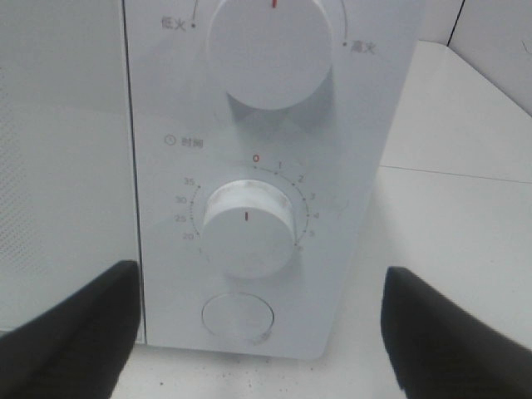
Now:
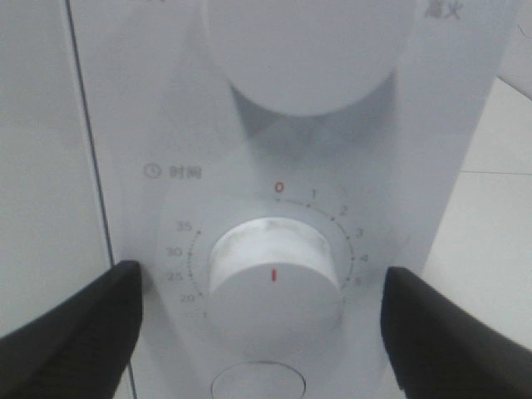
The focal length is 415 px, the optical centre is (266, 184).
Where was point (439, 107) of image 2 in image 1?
[364, 110]
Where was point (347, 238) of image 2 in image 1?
[304, 199]
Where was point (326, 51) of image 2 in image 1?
[280, 70]
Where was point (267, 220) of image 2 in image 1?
[246, 181]
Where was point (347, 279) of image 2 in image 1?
[304, 231]
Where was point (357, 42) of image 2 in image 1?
[298, 66]
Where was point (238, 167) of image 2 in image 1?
[228, 142]
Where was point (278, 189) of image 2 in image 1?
[255, 160]
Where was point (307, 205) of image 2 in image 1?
[275, 173]
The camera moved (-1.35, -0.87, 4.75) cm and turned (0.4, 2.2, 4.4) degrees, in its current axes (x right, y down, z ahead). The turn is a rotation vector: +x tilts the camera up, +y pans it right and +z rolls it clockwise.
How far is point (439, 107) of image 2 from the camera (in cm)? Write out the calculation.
Match in image 1: (364, 110)
Lens distortion: small
With the camera's turn undone = (364, 110) rotated by (-0.4, -2.2, -4.4) degrees = (341, 107)
Parallax in x = 341 − 439 = -98 px
Pixels from centre = 341 − 266 = 75 px
Depth = (focal length × move right − pixels from centre × move ahead) ÷ parallax = (415 × (-1.35) − 75 × 4.75) ÷ (-98) = (-560.25 − 356.25) ÷ (-98) = -916.5 ÷ (-98) = 9.4 cm
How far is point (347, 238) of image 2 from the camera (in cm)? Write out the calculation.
Match in image 1: (304, 199)
Lens distortion: small
With the camera's turn undone = (304, 199) rotated by (-0.4, -2.2, -4.4) degrees = (289, 200)
Parallax in x = 289 − 347 = -58 px
Pixels from centre = 289 − 266 = 23 px
Depth = (focal length × move right − pixels from centre × move ahead) ÷ parallax = (415 × (-1.35) − 23 × 4.75) ÷ (-58) = (-560.25 − 109.25) ÷ (-58) = -669.5 ÷ (-58) = 11.5 cm
